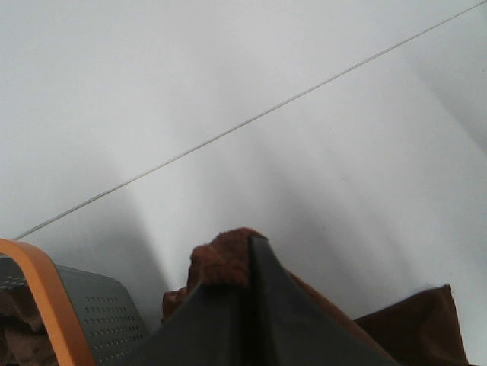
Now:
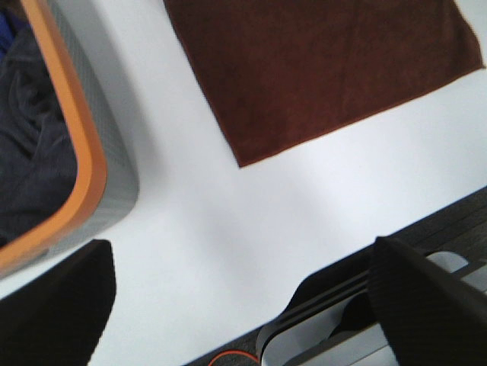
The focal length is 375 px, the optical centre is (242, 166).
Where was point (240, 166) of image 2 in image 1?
out of view
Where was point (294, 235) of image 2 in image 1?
out of view
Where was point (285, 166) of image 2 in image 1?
out of view
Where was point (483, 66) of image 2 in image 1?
out of view
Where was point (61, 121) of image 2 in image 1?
out of view
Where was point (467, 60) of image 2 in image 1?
out of view
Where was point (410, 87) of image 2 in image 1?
out of view
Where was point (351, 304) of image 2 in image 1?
out of view
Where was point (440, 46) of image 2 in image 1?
out of view
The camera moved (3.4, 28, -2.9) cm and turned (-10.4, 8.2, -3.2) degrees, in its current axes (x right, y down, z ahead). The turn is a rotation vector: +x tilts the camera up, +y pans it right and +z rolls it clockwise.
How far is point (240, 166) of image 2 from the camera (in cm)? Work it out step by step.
Match in image 1: out of view, so can't triangulate
Estimated depth ≈ 43.2 cm
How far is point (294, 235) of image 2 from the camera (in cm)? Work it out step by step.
Match in image 1: out of view, so can't triangulate
Estimated depth ≈ 42.2 cm
